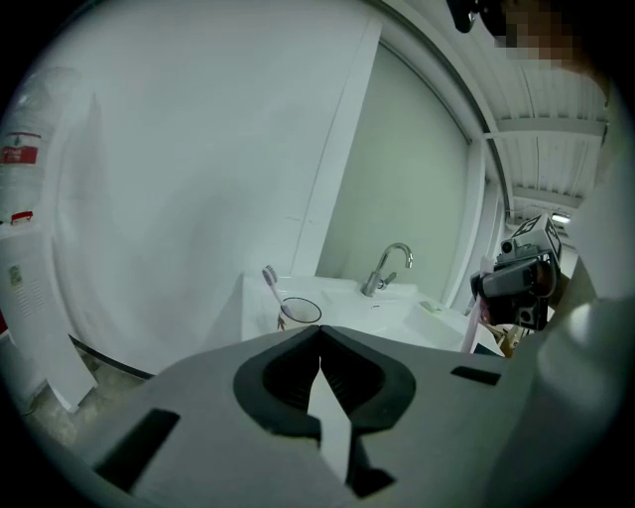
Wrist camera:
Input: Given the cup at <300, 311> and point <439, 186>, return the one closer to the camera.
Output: cup at <300, 311>
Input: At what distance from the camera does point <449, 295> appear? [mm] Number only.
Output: 1232
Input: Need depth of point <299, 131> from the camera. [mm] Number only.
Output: 408
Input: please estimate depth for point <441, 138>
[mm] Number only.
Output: 890
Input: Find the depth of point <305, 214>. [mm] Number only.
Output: 491
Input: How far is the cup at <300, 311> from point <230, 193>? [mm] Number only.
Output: 381
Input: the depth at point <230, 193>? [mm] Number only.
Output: 390
